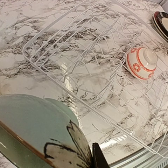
- Which lies at the greater depth: the spot at pixel (x=77, y=14) or the spot at pixel (x=24, y=66)?
- It's the spot at pixel (x=77, y=14).
- I need to know which of the green flowered bowl at (x=18, y=129) and the spot at pixel (x=92, y=38) is farther from the camera.
- The spot at pixel (x=92, y=38).
- Can you measure the spot at pixel (x=89, y=134) to the green flowered bowl at (x=18, y=129)? A rough figure will do.
- About 0.27 meters, straight-line.
- If you stretched a string from the spot at pixel (x=92, y=38) straight to the spot at pixel (x=24, y=66), how long would it be? A rough figure will do.
- Just about 0.23 meters.
- For the spot at pixel (x=63, y=12) and the spot at pixel (x=89, y=134), whose distance to the camera is larger?
- The farther one is the spot at pixel (x=63, y=12).
